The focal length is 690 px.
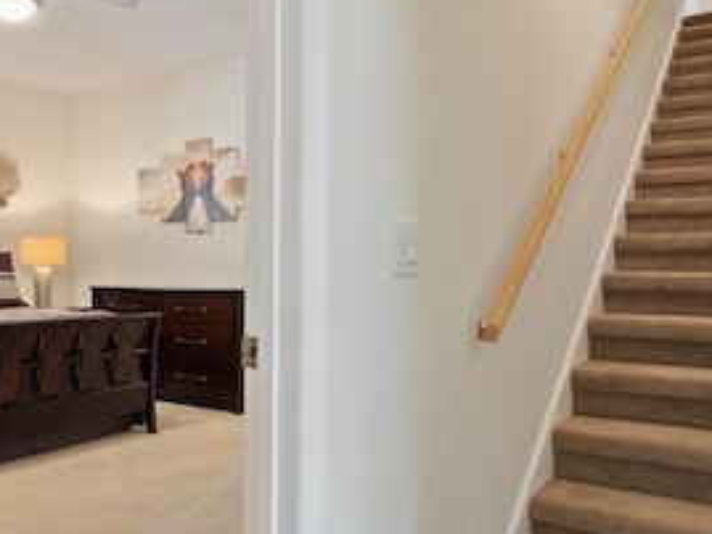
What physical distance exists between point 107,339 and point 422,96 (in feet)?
10.3

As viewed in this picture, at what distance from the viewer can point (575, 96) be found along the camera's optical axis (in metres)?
2.64

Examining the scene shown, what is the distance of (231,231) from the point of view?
18.6 ft

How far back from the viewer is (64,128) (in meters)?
6.61

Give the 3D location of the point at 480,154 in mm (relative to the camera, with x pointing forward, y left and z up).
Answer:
(1827, -321, 292)

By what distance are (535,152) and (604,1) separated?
1.25m

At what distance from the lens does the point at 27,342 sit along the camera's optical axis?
360cm

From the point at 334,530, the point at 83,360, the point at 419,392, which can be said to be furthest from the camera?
the point at 83,360

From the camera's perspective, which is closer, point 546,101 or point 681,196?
point 546,101

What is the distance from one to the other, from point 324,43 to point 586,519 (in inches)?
61.3

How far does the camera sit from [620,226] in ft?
10.5

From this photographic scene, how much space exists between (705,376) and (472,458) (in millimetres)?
1018

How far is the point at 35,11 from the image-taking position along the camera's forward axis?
11.3 ft

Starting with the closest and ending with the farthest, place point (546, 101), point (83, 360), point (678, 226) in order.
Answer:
point (546, 101), point (678, 226), point (83, 360)

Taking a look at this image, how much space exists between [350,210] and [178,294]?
4.29m

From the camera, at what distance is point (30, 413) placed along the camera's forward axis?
3.63m

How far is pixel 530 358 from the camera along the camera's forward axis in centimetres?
216

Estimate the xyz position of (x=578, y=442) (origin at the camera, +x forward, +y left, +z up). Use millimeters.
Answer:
(2256, -716, -573)

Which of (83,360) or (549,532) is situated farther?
(83,360)

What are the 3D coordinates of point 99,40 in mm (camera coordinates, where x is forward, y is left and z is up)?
(5171, 1944, 1699)

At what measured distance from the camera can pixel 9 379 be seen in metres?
3.51

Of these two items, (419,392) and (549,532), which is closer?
(419,392)

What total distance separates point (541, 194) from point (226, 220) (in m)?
3.84
